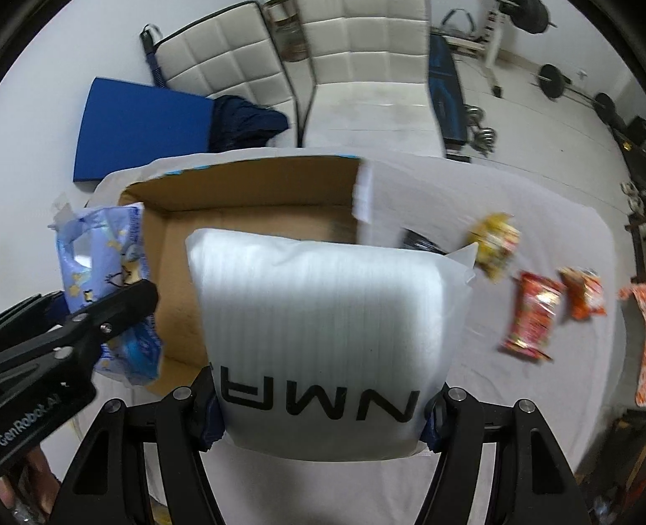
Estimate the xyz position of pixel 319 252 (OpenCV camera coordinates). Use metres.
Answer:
(-0.001, -0.003, 0.081)

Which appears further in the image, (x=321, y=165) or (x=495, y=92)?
(x=495, y=92)

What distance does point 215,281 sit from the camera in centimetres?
7.9

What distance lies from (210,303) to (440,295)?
0.073 meters

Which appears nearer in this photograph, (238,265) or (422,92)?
(238,265)

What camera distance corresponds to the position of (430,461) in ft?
0.774

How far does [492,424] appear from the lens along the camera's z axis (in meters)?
0.059

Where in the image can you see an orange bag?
(582, 292)

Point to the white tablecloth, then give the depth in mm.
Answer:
[488,200], 288 mm

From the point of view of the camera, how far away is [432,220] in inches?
11.74

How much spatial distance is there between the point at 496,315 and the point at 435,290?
0.272m

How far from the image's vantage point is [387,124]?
2.260ft

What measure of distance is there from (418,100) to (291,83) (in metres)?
0.431

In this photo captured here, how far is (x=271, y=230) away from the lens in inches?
13.03

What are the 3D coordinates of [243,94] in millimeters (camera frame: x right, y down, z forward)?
(-267, -583, 722)

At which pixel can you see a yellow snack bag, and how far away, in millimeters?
(494, 244), 243 millimeters

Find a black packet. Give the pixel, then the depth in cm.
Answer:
(419, 242), 29.6 cm

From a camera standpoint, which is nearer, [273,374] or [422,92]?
[273,374]

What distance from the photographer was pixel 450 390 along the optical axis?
0.249 ft

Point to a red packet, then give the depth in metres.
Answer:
[534, 317], 0.234 metres

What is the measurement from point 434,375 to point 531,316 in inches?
10.79

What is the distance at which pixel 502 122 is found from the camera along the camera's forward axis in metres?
1.063

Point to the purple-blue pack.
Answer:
[104, 280]
